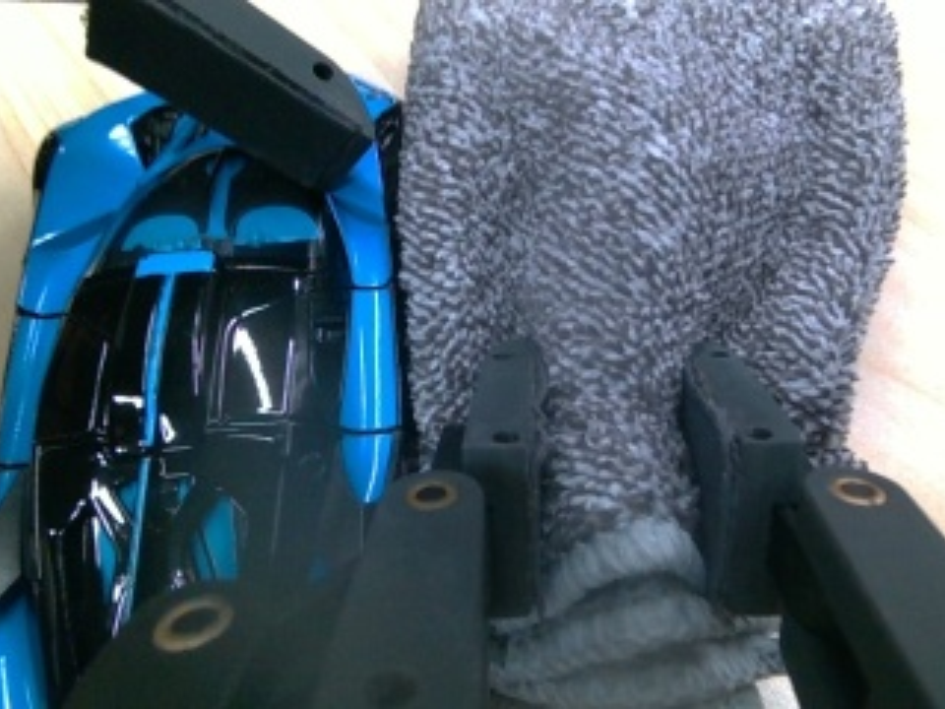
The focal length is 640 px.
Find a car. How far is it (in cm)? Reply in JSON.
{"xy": [199, 420], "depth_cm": 8.8}
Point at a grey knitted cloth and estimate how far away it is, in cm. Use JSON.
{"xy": [657, 149], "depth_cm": 8.7}
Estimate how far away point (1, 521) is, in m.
0.09
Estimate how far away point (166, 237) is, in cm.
10.9
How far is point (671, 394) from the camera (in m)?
0.08
